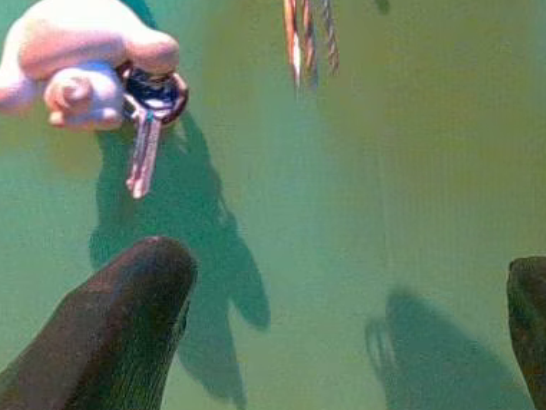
How far does the blue-headed key at pixel 145,139 lie from the point of view of this shot? (in inches)
6.4
What's the depth of the point at 85,101 in this frame? (in inches)
5.4
I need to know which is nearer the camera, the point at 195,185 or the point at 25,384.
point at 25,384
Compared to the point at 112,344, how much farther from the lens is the point at 430,257? (in inches)
6.6
distance camera the point at 113,53
(in inches)
5.6
